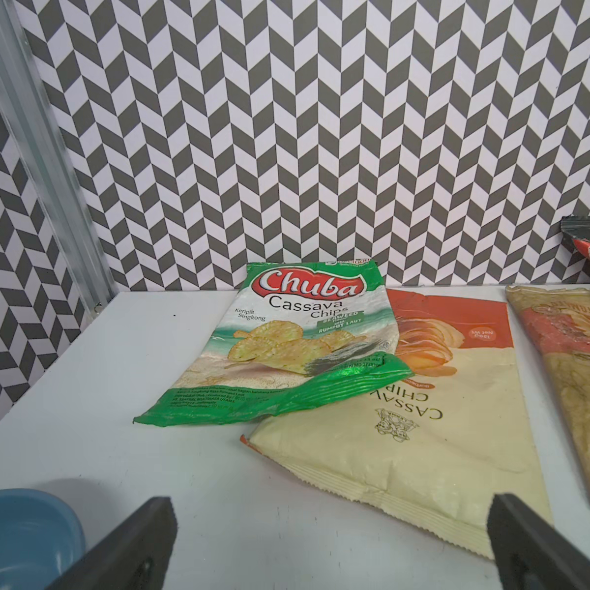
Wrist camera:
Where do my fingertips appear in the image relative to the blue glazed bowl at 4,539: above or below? above
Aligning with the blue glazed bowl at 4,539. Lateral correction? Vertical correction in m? left by 0.191 meters / down by 0.128 meters
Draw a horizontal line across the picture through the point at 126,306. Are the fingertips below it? yes
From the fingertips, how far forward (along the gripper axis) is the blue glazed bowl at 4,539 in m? 0.061 meters
